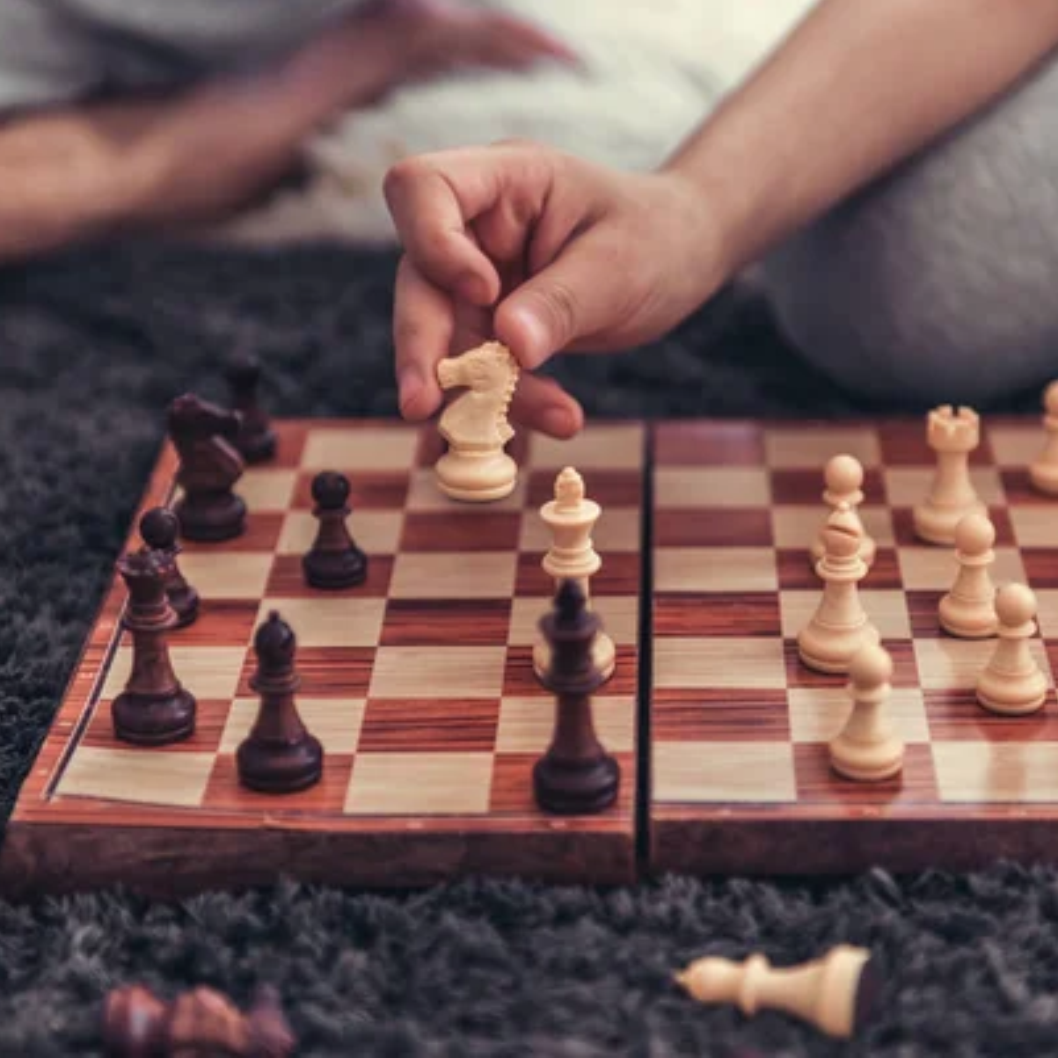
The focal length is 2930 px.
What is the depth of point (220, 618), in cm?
87.3
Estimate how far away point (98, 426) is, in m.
1.05
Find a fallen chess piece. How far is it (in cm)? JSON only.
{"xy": [795, 988], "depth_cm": 70.9}
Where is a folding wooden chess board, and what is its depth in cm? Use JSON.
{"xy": [663, 703], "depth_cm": 81.8}
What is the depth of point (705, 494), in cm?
95.4
